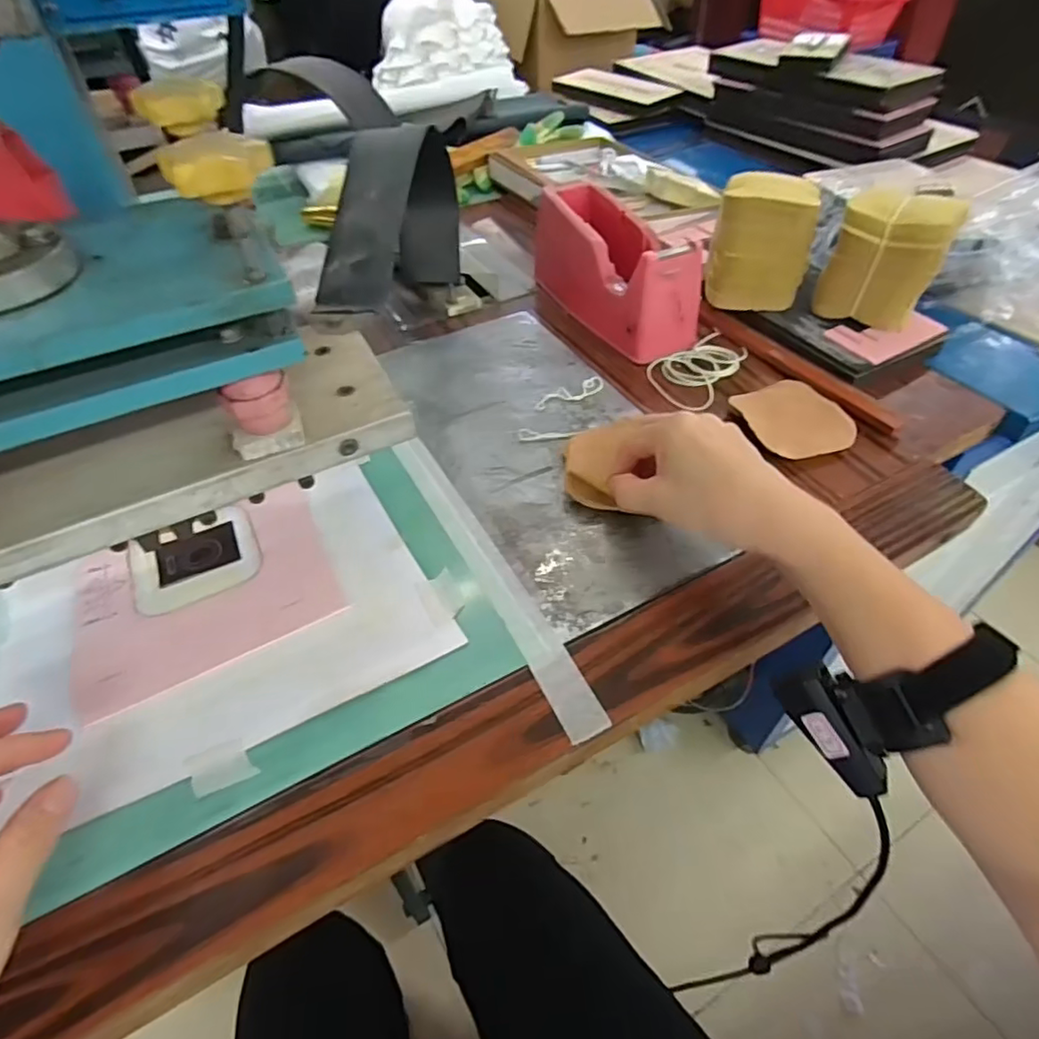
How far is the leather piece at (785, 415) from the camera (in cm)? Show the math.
Edge pixels: (743, 420), (853, 420)
Actual size ≈ 8.8 cm
Size in pixels = 853 − 743 = 110 px
Focal length ≈ 600 px
Depth = focal length × actual size ÷ size in pixels = 600 × 8.8 ÷ 110 = 48.0 cm
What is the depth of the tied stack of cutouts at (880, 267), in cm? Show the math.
Edge pixels: (917, 191), (865, 327)
Actual size ≈ 12.2 cm
Size in pixels = √((917 − 865)² + (327 − 191)²) = 146 px
Depth = focal length × actual size ÷ size in pixels = 600 × 12.2 ÷ 146 = 50.1 cm
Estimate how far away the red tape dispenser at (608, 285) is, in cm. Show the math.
Edge pixels: (535, 226), (699, 323)
Actual size ≈ 18.3 cm
Size in pixels = √((699 − 535)² + (323 − 226)²) = 191 px
Depth = focal length × actual size ÷ size in pixels = 600 × 18.3 ÷ 191 = 57.5 cm
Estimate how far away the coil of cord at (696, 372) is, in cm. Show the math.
Edge pixels: (719, 334), (667, 402)
Actual size ≈ 7.7 cm
Size in pixels = √((719 − 667)² + (402 − 334)²) = 86 px
Depth = focal length × actual size ÷ size in pixels = 600 × 7.7 ÷ 86 = 53.7 cm
